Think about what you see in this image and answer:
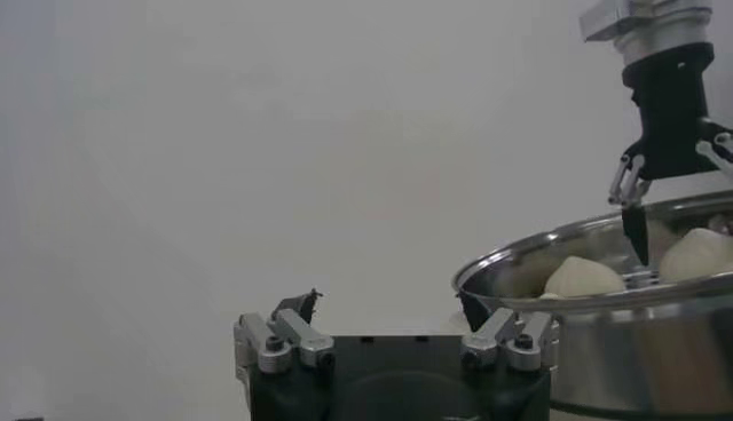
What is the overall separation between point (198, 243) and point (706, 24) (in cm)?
69.8

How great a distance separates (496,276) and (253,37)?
568 mm

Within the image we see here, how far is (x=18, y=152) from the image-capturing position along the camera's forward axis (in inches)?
24.27

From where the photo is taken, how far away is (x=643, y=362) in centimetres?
19.8

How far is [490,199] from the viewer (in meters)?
0.682

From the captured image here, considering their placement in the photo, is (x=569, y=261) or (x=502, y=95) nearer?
(x=569, y=261)

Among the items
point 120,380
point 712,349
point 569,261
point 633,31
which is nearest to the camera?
point 712,349

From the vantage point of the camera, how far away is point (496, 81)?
0.690m

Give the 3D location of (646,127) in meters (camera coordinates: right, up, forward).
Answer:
(0.261, 0.080, 0.350)

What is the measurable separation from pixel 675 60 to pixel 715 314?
24.8cm

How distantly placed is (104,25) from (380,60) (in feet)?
1.561

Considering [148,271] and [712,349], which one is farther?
[148,271]

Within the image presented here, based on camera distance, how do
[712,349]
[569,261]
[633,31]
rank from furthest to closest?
[569,261], [633,31], [712,349]

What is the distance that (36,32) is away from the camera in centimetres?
62.4

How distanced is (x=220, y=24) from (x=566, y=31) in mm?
633

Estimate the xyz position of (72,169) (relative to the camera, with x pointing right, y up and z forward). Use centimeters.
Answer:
(-49.6, 7.1, 62.5)

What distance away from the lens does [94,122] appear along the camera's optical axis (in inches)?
24.81

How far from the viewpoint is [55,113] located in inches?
24.56

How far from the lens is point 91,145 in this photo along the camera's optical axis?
62.9 cm

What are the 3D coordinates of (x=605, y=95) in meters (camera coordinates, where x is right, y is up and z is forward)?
(0.445, 0.219, 0.701)

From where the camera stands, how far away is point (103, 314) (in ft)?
2.052

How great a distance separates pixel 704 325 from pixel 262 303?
590mm

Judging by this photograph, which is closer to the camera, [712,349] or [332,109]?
[712,349]
